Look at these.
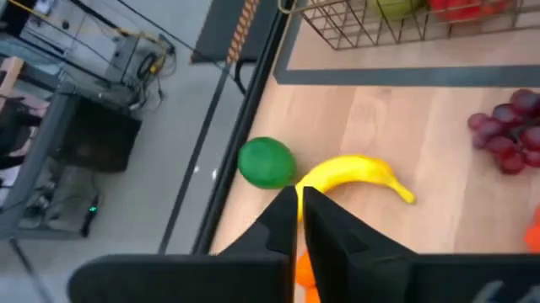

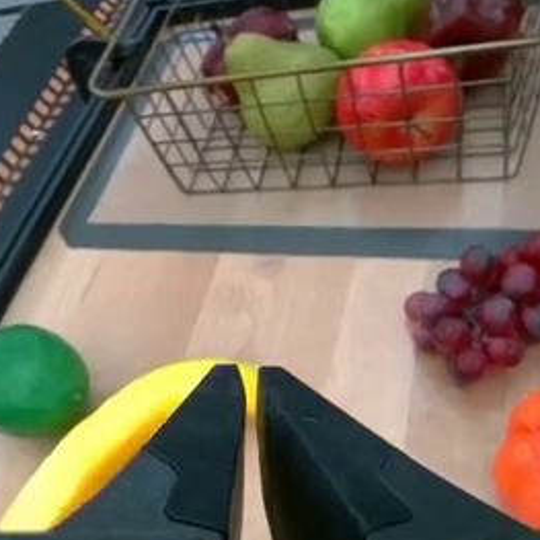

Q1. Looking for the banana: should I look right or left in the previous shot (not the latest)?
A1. Right.

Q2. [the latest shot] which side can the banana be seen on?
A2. Left.

